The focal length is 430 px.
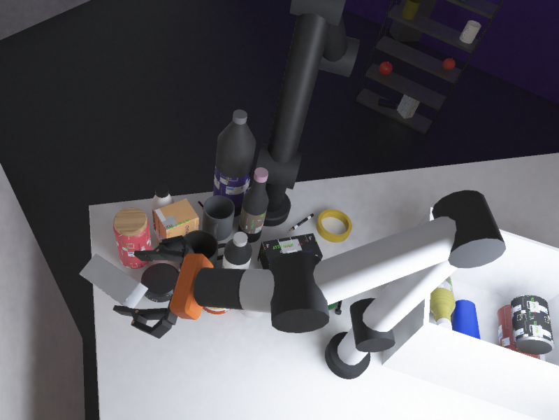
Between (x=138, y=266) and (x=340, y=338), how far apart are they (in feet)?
1.590

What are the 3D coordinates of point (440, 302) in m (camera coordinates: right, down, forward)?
(0.355, 0.203, 0.957)

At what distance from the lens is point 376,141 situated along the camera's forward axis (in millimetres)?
2723

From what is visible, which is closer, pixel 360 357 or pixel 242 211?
pixel 360 357

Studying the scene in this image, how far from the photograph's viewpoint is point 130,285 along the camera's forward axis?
62.8 centimetres

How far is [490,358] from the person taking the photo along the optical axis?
81.8 centimetres

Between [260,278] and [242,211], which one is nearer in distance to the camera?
[260,278]

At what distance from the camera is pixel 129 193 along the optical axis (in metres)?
2.148

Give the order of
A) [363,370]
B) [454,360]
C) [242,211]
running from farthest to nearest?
[242,211] → [363,370] → [454,360]

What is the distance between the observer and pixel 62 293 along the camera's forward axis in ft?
5.836

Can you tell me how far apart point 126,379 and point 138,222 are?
1.026 feet

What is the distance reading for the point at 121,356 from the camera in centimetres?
88.3

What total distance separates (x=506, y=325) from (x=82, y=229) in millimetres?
1733

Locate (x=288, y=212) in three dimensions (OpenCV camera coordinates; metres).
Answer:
(0.025, 0.006, 1.152)

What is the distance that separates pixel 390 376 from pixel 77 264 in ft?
4.752

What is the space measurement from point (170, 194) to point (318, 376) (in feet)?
4.843

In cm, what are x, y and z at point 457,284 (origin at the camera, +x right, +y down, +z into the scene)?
(46.4, 19.4, 113.3)

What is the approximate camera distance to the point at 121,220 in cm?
90.9

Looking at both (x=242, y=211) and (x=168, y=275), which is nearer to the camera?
(x=168, y=275)

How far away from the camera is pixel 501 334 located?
3.332ft

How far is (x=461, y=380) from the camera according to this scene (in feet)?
2.996

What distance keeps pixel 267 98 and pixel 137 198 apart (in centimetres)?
112.4

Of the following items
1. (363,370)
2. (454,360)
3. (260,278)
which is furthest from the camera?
(363,370)
